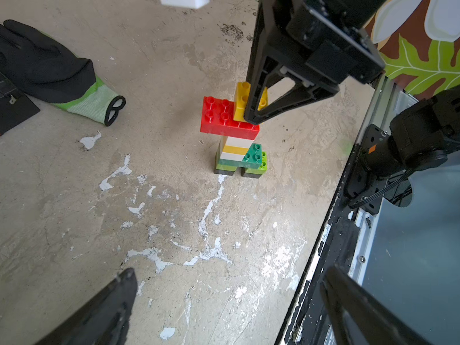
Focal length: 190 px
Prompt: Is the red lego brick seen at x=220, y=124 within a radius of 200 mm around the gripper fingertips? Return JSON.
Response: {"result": true}

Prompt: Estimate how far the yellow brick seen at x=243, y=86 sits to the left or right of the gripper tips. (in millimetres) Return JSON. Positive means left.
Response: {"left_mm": -9}

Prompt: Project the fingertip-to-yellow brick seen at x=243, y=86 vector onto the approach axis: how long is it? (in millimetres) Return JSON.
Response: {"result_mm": 143}

